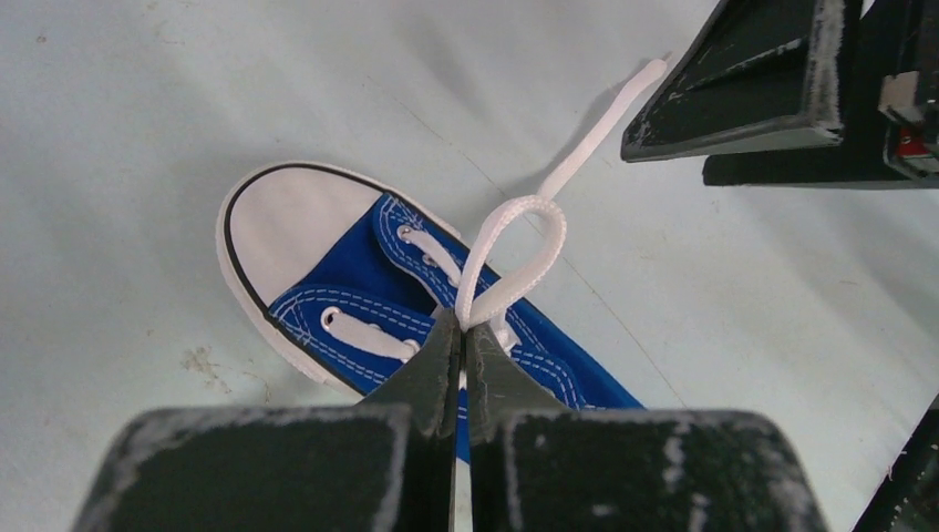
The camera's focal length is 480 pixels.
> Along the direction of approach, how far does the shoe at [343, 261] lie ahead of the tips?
0.043 meters
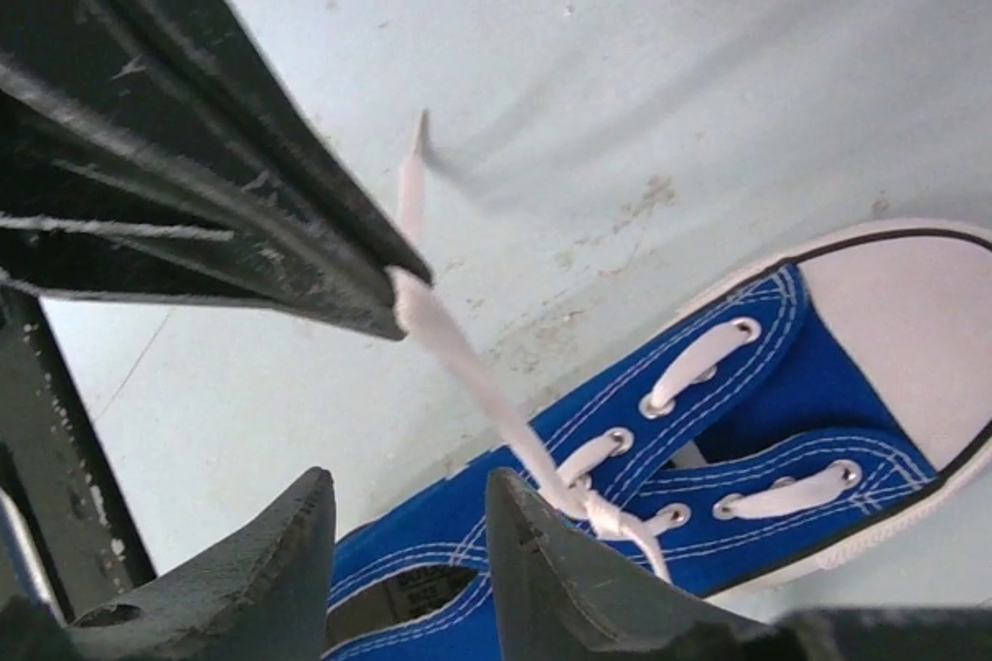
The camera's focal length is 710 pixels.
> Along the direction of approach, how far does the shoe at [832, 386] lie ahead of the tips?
0.047 meters
